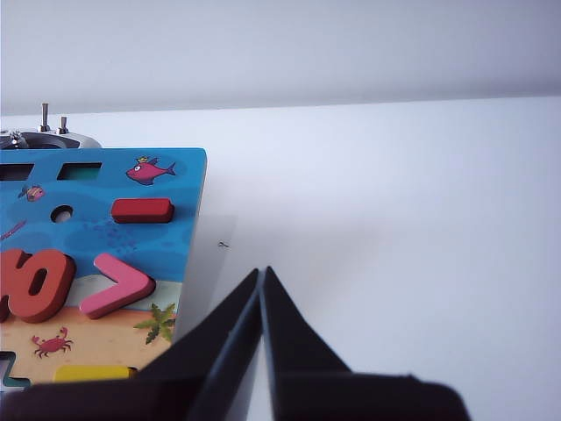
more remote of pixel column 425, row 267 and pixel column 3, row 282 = pixel column 425, row 267
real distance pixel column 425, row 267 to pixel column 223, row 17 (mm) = 387
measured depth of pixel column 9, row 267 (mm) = 210
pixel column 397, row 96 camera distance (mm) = 548
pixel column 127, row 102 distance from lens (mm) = 558
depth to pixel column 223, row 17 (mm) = 487
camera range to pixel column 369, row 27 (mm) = 494
